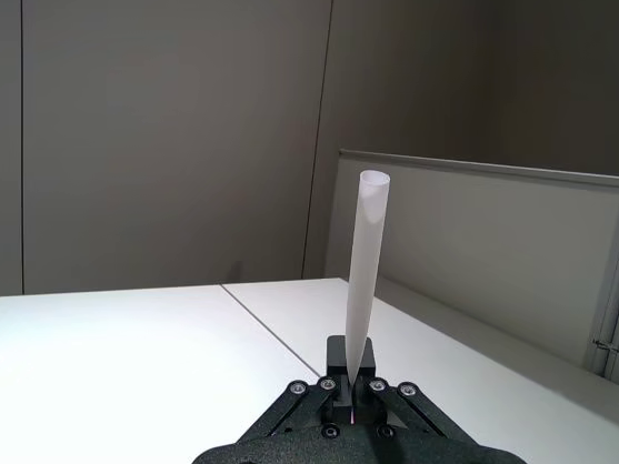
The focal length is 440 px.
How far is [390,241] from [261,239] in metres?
0.497

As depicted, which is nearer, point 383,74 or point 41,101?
point 41,101

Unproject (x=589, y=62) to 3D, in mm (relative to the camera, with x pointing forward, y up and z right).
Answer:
(1496, 602, 994)

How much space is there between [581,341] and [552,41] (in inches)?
52.43

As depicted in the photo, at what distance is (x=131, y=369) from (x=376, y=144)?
123.0 cm

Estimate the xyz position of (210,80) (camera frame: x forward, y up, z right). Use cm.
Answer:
(128.8, 44.9, -29.1)

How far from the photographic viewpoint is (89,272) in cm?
127.7

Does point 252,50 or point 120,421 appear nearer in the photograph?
point 120,421

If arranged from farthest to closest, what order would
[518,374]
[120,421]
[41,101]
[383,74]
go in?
[383,74]
[41,101]
[518,374]
[120,421]

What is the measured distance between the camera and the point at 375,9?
147.3 centimetres

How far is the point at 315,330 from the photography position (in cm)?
81.2

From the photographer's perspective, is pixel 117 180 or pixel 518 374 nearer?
pixel 518 374

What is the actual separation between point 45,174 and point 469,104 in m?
1.543

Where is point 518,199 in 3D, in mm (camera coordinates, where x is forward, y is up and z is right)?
(848, 65, 414)

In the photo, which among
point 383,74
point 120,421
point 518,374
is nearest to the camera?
point 120,421

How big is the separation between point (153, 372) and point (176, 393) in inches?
2.62

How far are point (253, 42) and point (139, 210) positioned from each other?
0.609 metres

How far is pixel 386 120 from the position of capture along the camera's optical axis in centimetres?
161.3

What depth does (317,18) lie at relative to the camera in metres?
1.387

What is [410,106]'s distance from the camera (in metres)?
1.649

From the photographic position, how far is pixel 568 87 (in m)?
1.568

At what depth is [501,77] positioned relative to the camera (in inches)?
71.03

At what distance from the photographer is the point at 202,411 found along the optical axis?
54.0 centimetres
